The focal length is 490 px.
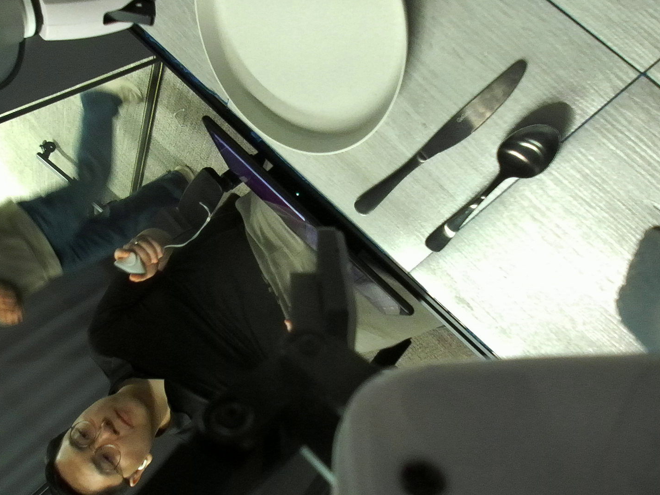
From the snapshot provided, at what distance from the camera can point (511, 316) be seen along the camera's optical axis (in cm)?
55.0

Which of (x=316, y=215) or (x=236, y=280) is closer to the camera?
(x=316, y=215)

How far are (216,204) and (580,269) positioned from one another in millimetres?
846

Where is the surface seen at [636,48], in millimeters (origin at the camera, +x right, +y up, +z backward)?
(204, 134, -357)

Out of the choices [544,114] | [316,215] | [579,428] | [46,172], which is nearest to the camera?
[579,428]

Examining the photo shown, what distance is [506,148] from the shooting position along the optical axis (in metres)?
0.427

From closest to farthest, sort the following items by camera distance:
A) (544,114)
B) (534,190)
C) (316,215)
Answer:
(544,114)
(534,190)
(316,215)

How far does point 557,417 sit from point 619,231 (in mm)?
411

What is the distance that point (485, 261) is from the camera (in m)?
0.528

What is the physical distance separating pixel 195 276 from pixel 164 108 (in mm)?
1449

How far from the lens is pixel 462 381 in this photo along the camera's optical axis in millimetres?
83

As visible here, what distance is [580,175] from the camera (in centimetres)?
42.6

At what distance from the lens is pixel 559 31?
37.6cm

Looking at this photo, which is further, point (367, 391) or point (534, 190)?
point (534, 190)

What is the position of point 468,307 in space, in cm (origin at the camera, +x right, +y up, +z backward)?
(15.3, -6.7, -57.7)

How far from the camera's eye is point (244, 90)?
572mm

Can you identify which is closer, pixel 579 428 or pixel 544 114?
pixel 579 428

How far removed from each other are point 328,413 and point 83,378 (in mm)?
2282

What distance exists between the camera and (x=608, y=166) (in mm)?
411

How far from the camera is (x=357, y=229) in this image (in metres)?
0.611

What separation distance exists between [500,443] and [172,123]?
249.6cm

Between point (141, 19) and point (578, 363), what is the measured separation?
21.03 inches

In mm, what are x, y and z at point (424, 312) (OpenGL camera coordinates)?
(113, -78, -620)
